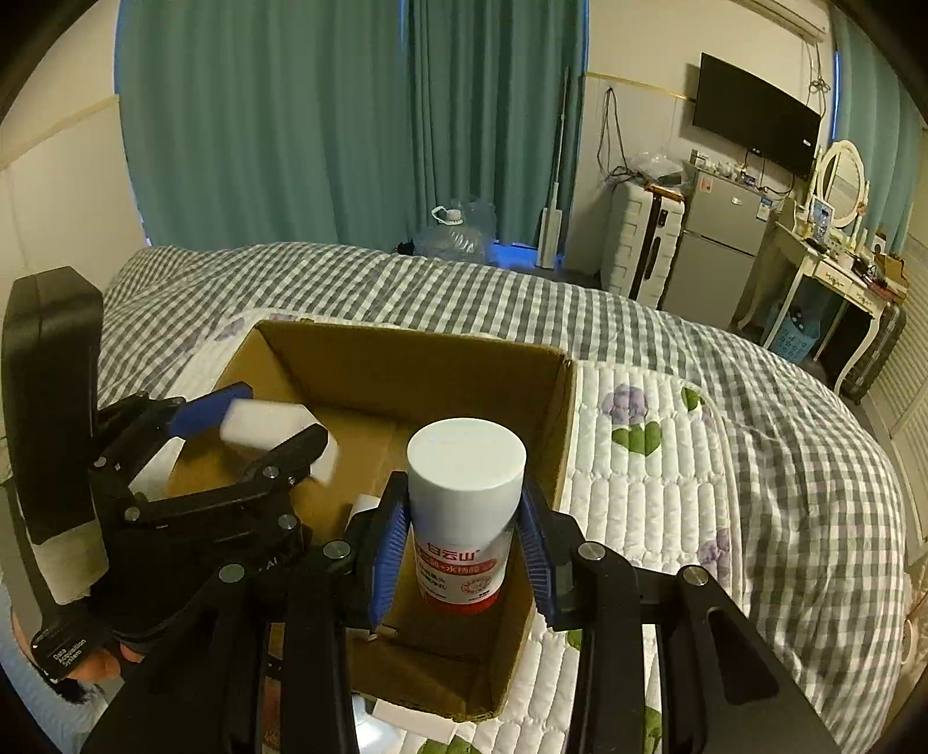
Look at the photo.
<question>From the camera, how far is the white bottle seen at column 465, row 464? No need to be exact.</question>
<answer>From the lens, the white bottle seen at column 465, row 464 is about 10 cm away.</answer>
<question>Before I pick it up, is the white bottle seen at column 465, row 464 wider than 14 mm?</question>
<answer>Yes</answer>
